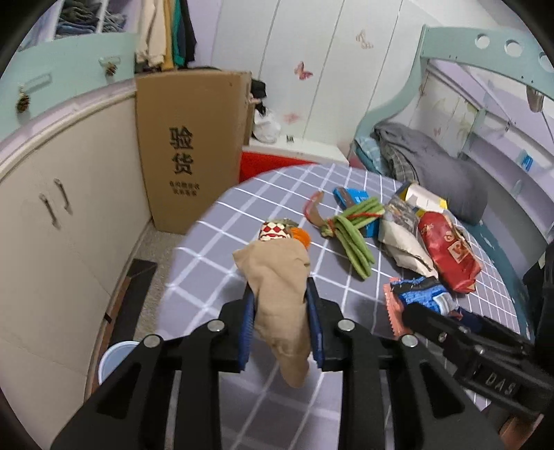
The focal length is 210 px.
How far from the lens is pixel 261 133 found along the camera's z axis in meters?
1.199

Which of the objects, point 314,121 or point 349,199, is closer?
point 349,199

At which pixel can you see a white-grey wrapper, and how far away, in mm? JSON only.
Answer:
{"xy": [402, 235], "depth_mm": 214}

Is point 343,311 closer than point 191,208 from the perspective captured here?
Yes

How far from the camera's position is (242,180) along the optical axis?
1.293 metres

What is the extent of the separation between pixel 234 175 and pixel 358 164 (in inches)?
35.17

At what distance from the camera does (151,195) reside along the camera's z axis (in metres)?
0.919

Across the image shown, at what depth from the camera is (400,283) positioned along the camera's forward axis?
0.146 meters

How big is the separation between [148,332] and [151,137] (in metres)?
0.816

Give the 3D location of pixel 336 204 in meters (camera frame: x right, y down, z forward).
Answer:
(0.080, -0.038, 0.285)

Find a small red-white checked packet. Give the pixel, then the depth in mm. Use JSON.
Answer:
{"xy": [274, 232], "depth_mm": 134}

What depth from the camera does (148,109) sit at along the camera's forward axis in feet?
2.051

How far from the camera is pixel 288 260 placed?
0.371 feet

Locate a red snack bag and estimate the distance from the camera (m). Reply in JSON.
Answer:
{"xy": [447, 249], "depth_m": 0.206}

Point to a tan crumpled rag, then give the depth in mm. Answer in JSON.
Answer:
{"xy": [280, 287], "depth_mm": 104}

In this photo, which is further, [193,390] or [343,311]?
[343,311]

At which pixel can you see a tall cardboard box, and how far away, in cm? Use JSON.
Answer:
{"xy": [190, 145], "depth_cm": 76.6}

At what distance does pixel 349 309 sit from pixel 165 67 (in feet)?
3.802

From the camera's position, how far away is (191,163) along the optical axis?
32.36 inches

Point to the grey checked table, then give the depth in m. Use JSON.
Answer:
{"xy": [215, 242], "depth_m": 0.197}

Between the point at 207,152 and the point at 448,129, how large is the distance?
1.929m

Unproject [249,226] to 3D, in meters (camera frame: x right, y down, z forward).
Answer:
(-0.031, -0.005, 0.223)

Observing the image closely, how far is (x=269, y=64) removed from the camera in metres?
1.070
